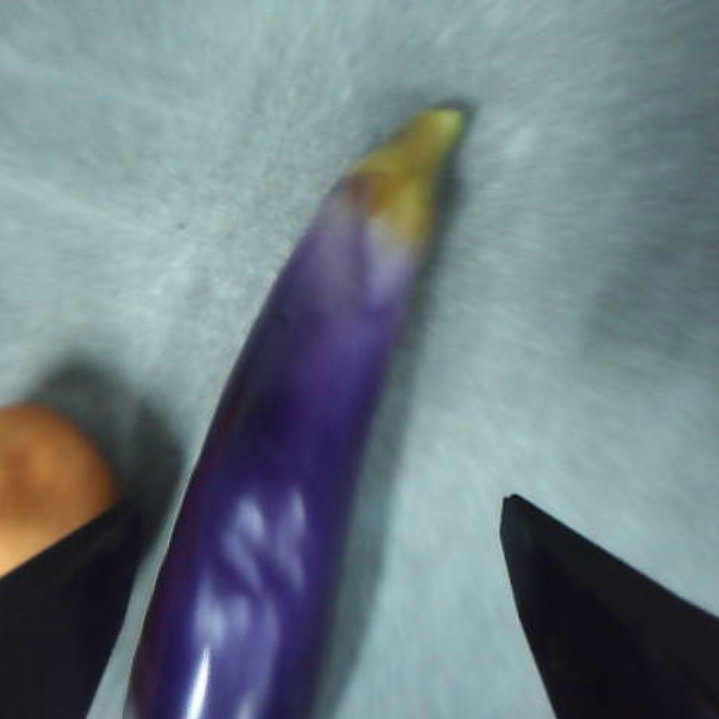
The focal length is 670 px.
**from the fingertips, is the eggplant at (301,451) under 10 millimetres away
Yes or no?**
No

